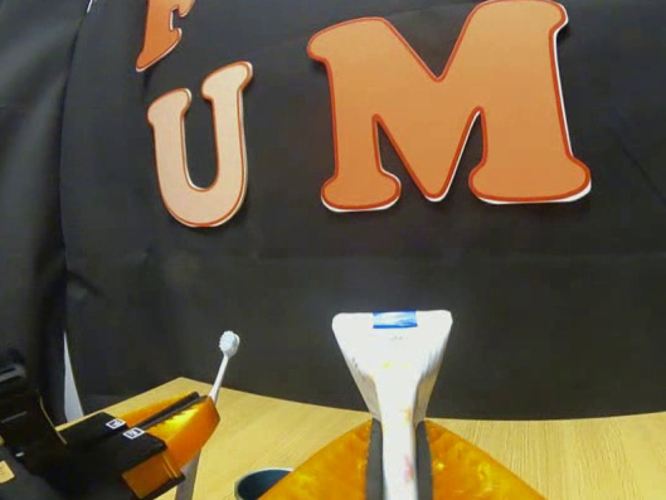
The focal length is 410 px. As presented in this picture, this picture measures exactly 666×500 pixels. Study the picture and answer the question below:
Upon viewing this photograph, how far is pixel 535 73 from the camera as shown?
1.268ft

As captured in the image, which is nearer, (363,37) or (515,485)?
(515,485)

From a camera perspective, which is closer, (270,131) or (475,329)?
(475,329)

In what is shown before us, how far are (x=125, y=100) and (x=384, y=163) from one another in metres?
0.65

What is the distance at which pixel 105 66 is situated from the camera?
0.78 m

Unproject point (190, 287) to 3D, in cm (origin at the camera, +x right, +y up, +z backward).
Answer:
(-28.2, -8.3, -75.8)

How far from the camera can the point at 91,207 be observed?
822 millimetres

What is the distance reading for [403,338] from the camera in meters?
0.15

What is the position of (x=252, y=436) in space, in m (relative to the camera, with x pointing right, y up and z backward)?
(-0.141, -0.339, -0.584)

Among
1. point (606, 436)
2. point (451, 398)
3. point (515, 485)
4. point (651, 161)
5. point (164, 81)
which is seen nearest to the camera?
point (515, 485)

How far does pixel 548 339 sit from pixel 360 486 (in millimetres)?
467

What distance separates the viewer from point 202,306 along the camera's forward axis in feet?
2.47

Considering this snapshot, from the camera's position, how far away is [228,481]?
0.46 m

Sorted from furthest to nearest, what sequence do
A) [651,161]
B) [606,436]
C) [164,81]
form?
[164,81] → [606,436] → [651,161]

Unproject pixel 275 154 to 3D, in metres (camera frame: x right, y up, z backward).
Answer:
(-0.091, 0.164, -0.597)

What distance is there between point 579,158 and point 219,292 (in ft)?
2.05

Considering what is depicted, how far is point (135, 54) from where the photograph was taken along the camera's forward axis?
74.4 cm

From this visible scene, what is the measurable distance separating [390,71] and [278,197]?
26.7 cm

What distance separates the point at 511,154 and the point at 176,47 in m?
0.68

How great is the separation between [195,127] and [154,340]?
527mm

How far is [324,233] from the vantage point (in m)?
0.58

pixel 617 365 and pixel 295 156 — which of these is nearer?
pixel 617 365

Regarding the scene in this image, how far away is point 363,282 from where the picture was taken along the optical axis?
573 mm
